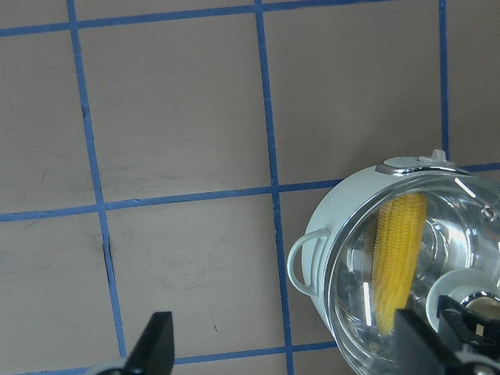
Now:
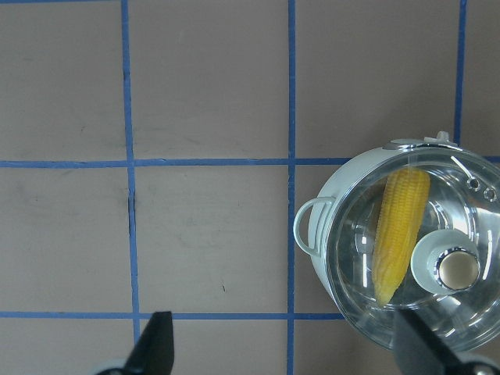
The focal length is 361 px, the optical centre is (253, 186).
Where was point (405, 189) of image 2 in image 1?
[400, 215]
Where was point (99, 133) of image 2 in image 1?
[63, 178]
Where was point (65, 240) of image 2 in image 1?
[38, 296]
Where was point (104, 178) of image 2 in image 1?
[73, 226]
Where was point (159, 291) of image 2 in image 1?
hidden
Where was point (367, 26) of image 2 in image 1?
[343, 38]
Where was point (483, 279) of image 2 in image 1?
hidden
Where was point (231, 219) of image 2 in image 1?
[217, 255]
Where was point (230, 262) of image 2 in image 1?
[220, 300]
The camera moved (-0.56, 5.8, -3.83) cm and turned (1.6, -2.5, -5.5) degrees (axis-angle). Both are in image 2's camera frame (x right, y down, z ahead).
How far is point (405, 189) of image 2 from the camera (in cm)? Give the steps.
Match in image 1: (400, 215)
Lens distortion: small
Without the rotation = (400, 215) rotated by (-1.6, 2.5, 5.5) degrees = (415, 241)
Disparity in y = 241 - 189 = 52 px
Pixels from centre = 241 - 186 = 55 px
Depth = (focal length * move down - pixels from centre * move ahead) / disparity = (361 * 5.8 - 55 * (-3.83)) / 52 = (2093.8 - (-210.65)) / 52 = 2304.45 / 52 = 44.3 cm
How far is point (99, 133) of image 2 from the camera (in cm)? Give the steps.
Match in image 1: (63, 178)
Lens distortion: small
Without the rotation = (63, 178) rotated by (-1.6, 2.5, 5.5) degrees = (84, 171)
Disparity in y = 171 - 133 = 38 px
Pixels from centre = 171 - 186 = -15 px
Depth = (focal length * move down - pixels from centre * move ahead) / disparity = (361 * 5.8 - (-15) * (-3.83)) / 38 = (2093.8 - 57.45) / 38 = 2036.35 / 38 = 53.6 cm
